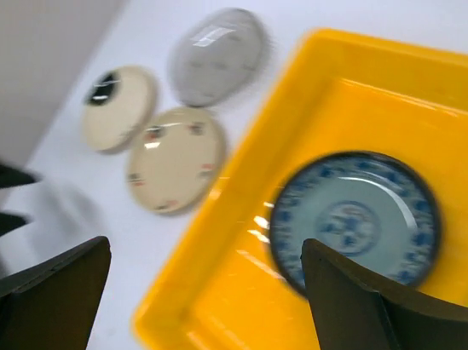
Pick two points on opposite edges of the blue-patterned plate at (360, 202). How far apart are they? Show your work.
Real size ≈ 14.5 cm
Edge pixels: (269, 226), (438, 214)
Size in the image = √((438 - 269)² + (226 - 214)²) = 169 px
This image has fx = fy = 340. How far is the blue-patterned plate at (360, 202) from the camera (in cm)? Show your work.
Depth = focal length · real size / size in the image = 340 · 14.5 / 169 = 29.2 cm
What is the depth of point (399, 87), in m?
0.330
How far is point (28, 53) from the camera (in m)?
0.566
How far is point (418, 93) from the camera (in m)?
0.320
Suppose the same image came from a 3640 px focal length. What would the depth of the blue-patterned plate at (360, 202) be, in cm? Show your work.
Depth = focal length · real size / size in the image = 3640 · 14.5 / 169 = 312.3 cm
